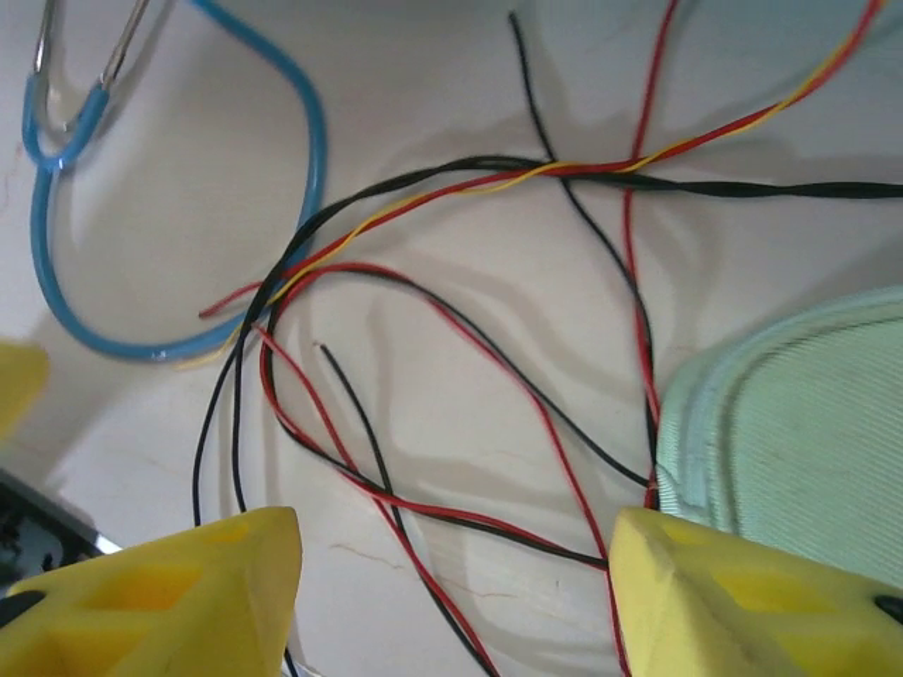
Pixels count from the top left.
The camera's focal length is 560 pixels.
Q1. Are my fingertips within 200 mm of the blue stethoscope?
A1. no

